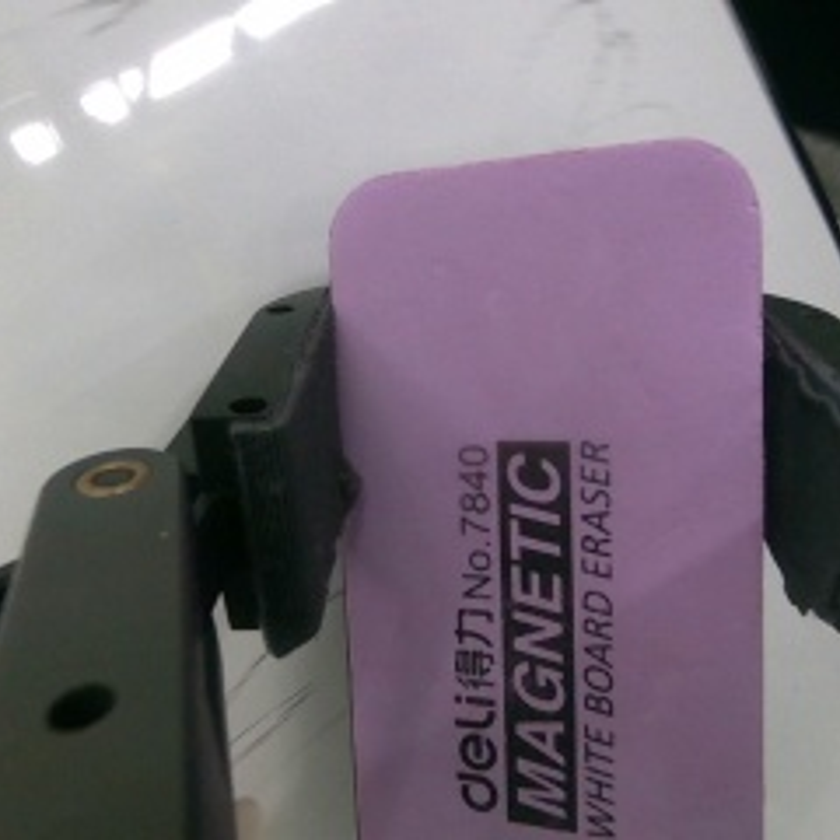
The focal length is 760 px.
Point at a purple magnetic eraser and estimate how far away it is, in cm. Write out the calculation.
Position in the image: (547, 278)
Opposite edges: (357, 499), (759, 487)
Apparent span = √((759 - 357)² + (499 - 487)²) = 402 px
Actual span ≈ 5.1 cm
Depth = focal length × actual span / apparent span = 760 × 5.1 / 402 = 9.6 cm
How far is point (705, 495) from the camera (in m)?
0.091
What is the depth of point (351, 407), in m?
0.099
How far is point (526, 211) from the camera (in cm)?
8.9
